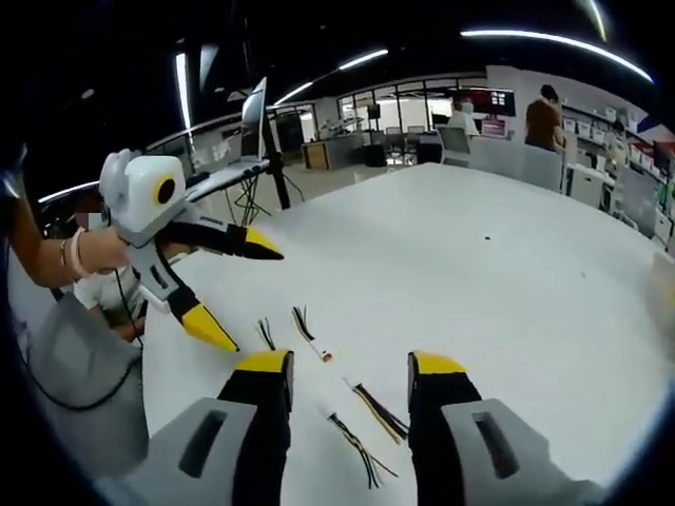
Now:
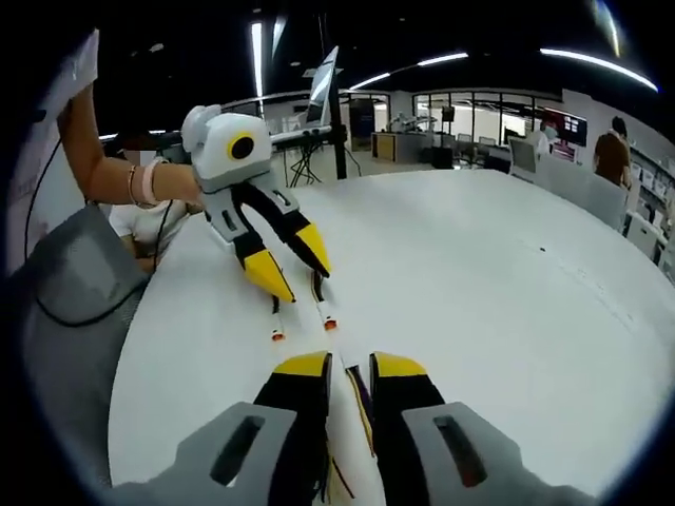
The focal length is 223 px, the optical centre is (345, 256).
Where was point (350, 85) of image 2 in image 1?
[274, 101]
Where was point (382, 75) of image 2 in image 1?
[304, 85]
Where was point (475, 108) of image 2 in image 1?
[399, 99]
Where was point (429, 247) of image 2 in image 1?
[387, 263]
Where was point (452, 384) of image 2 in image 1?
hidden
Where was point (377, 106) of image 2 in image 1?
[302, 117]
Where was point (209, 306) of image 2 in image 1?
[212, 368]
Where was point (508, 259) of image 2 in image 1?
[460, 256]
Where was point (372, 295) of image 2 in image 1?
[352, 322]
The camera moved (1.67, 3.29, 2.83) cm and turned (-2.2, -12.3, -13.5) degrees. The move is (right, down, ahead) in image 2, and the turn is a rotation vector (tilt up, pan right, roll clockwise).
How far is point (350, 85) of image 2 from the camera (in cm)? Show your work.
Same point in image 1: (274, 101)
Lens distortion: too large to triangulate
Estimated depth: about 513.6 cm
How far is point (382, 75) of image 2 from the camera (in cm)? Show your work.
Same point in image 1: (304, 85)
Lens distortion: too large to triangulate
Estimated depth: about 448.6 cm
